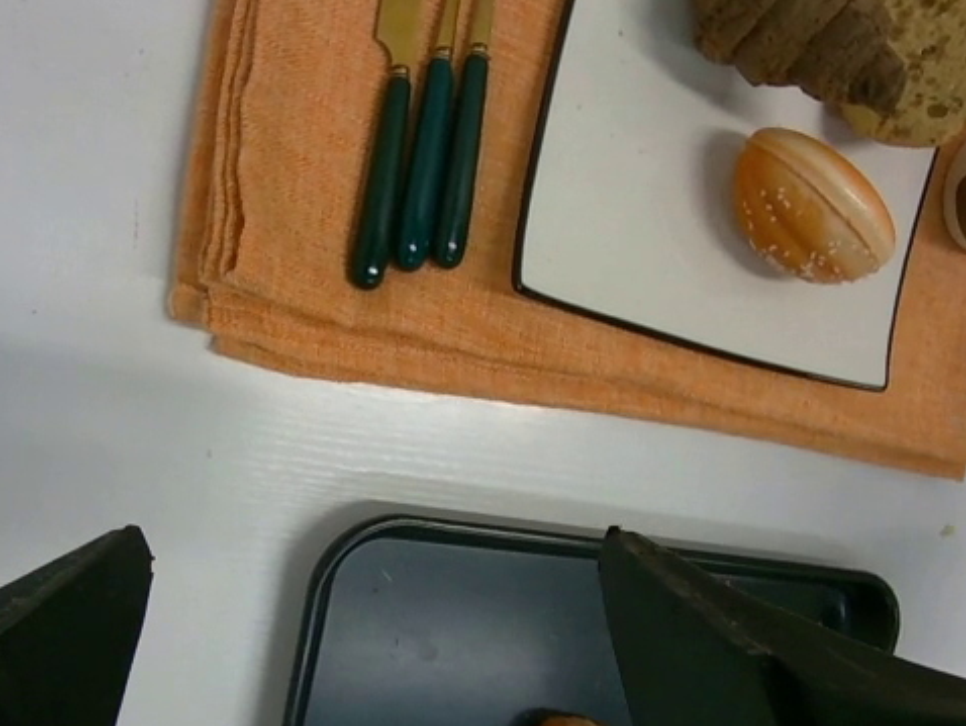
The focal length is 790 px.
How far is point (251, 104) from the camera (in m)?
0.274
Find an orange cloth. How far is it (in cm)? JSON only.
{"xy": [294, 71], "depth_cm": 28.6}
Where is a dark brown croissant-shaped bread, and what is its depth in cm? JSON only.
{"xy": [807, 25], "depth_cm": 29.0}
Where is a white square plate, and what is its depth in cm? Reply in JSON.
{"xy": [631, 241], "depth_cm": 34.2}
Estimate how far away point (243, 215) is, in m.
0.272
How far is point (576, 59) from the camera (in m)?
0.319
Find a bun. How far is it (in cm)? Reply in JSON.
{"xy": [811, 213], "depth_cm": 32.8}
